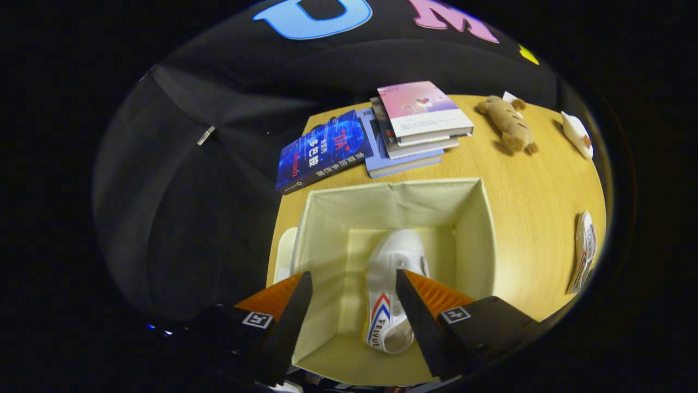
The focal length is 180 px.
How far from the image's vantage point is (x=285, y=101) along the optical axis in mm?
553

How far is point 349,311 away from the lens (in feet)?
0.92

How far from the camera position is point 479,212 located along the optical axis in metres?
0.16

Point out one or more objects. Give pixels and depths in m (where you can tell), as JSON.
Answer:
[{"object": "brown plush toy", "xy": [510, 125]}, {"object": "flat cream panel", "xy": [284, 254], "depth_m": 0.394}, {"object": "open cream fabric storage box", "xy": [474, 219], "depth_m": 0.181}, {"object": "white shoe", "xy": [390, 262]}, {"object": "blue book", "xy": [321, 153], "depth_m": 0.410}]

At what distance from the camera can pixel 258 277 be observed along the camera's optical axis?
0.67m

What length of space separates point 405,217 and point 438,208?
5.6 centimetres

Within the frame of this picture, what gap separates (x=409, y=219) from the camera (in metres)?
0.27

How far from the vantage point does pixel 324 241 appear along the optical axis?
248 mm

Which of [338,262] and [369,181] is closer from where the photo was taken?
[338,262]

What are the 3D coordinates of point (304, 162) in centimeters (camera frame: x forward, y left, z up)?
(43.0, 12.6, 11.9)

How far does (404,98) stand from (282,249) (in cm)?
50.9

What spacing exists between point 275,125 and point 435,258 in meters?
0.80

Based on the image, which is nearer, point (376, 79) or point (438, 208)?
point (438, 208)

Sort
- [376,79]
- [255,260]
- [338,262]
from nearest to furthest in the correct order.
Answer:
1. [338,262]
2. [376,79]
3. [255,260]

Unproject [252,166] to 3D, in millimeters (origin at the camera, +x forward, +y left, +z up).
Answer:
(779, 512, 214)

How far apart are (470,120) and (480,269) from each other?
0.45 meters

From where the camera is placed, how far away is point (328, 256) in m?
0.25

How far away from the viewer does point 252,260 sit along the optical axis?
677 millimetres
